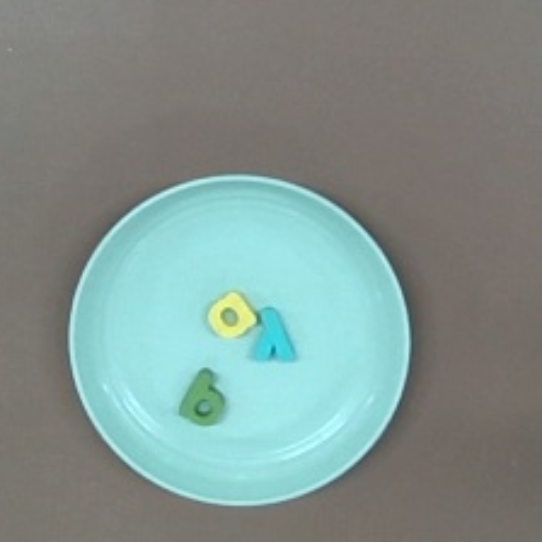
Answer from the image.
- the blue plate width across: 0.198 metres
- viewer distance to the blue plate: 0.571 metres
